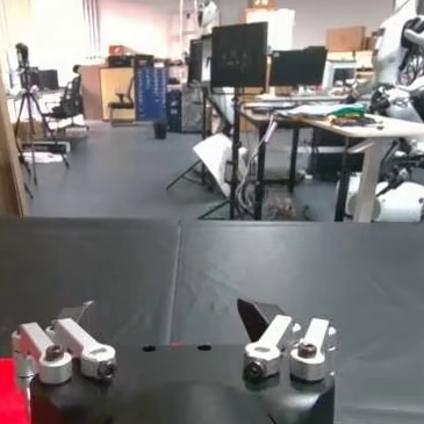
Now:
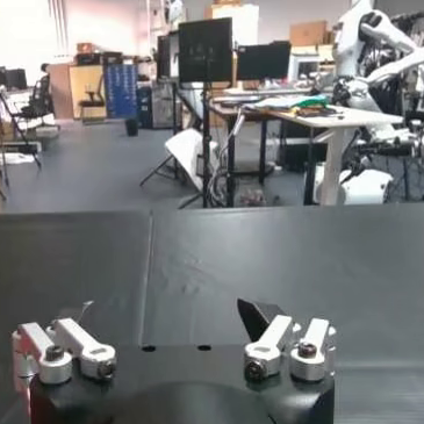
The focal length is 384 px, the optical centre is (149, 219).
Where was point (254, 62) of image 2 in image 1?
[288, 67]
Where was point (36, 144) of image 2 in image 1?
[65, 144]
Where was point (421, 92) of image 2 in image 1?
out of view
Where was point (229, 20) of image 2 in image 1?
[264, 24]
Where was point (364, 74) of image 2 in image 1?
[405, 83]
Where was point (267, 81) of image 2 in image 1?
[301, 88]
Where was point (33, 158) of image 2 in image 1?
[61, 158]
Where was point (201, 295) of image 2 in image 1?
[231, 315]
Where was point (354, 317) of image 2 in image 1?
[400, 350]
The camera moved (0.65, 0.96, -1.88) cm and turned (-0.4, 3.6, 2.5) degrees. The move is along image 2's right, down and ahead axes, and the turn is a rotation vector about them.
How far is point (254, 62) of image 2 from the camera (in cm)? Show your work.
Same point in image 1: (288, 67)
Lens distortion: small
With the camera's turn undone = (288, 67) rotated by (0.4, -3.6, -2.5) degrees = (255, 62)
Shift in x = 255 - 254 = 1 px, too small to triangulate
Depth by eye: about 369.6 cm
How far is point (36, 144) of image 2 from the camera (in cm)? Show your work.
Same point in image 1: (65, 144)
Lens distortion: small
With the camera's turn undone = (65, 144) rotated by (0.4, -3.6, -2.5) degrees = (36, 144)
Shift in x = 36 - 36 = 0 px, too small to triangulate
Depth by eye: about 531.7 cm
